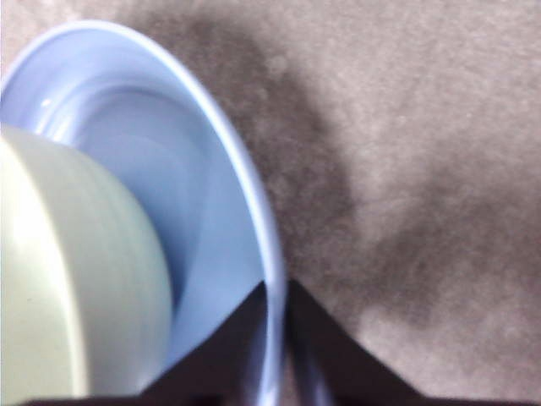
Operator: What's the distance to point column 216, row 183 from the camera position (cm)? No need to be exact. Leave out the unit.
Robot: 14
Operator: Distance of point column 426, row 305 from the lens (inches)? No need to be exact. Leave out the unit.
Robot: 4
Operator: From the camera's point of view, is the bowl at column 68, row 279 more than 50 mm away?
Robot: yes
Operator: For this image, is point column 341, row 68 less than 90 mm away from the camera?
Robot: no
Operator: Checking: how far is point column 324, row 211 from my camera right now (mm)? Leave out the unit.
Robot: 127
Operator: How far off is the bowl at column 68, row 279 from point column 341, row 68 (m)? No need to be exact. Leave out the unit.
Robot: 0.10
